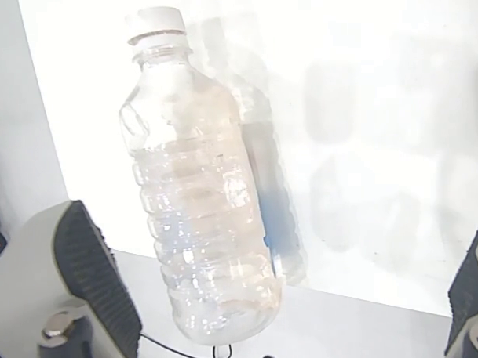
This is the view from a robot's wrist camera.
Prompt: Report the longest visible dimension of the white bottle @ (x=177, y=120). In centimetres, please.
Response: 18.0 cm.

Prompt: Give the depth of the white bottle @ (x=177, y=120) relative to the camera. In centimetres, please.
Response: 18.8 cm.

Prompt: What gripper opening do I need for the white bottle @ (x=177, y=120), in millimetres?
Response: 59 mm.

